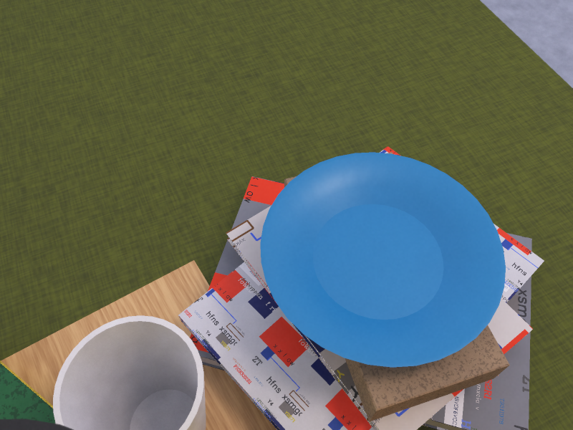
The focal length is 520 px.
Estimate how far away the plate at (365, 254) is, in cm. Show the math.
Actual size ≈ 14.0 cm
Endpoints: (263, 225), (502, 293)
Size in pixels = sqrt((502 - 263)^2 + (293 - 225)^2) = 248 px
Depth = focal length * actual size / size in pixels = 520 * 14.0 / 248 = 29.4 cm
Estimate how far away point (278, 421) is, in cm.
30.4
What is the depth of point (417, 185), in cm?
33.5
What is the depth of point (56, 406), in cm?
24.5
